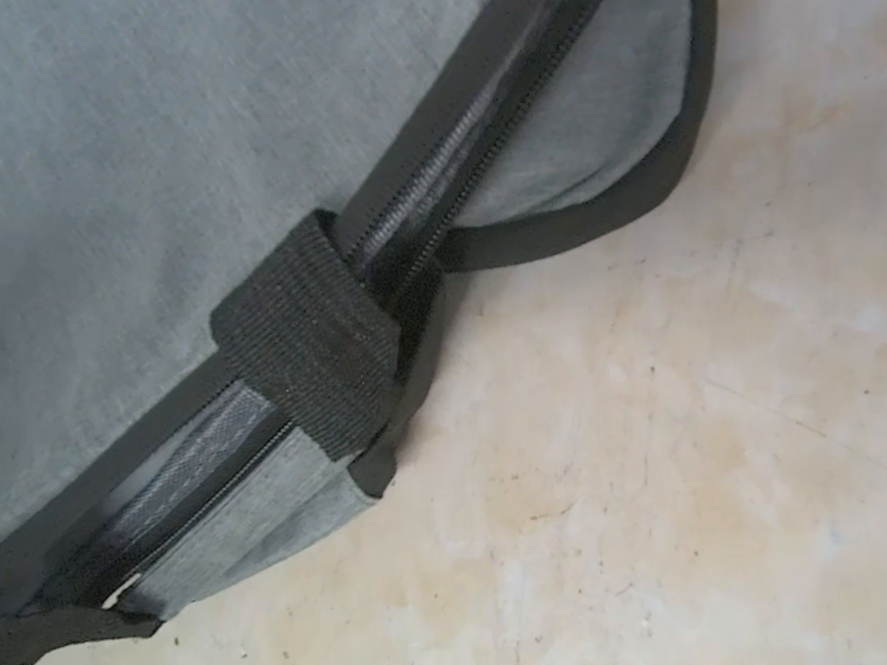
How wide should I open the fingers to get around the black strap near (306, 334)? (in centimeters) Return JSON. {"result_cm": 4.3}
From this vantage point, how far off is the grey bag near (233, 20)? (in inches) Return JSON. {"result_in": 6.5}
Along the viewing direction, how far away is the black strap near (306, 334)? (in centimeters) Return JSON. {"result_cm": 15.3}
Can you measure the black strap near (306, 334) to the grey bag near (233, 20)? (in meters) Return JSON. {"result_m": 0.075}
